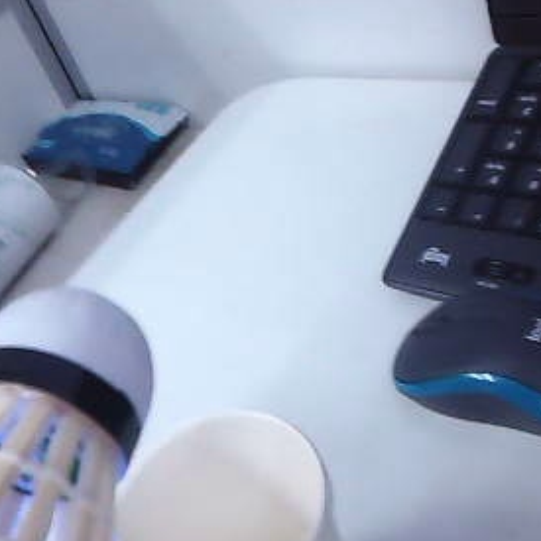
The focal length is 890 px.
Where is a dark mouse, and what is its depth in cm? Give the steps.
Location: (536, 366)
Edges: (505, 423), (531, 300)
Size in the image = √((531 - 505)² + (423 - 300)²) = 126 px
Actual size ≈ 5.1 cm
Depth = focal length · actual size / size in the image = 890 · 5.1 / 126 = 36.0 cm
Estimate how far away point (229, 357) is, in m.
0.470
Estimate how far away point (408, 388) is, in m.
0.386
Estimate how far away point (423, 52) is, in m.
0.575
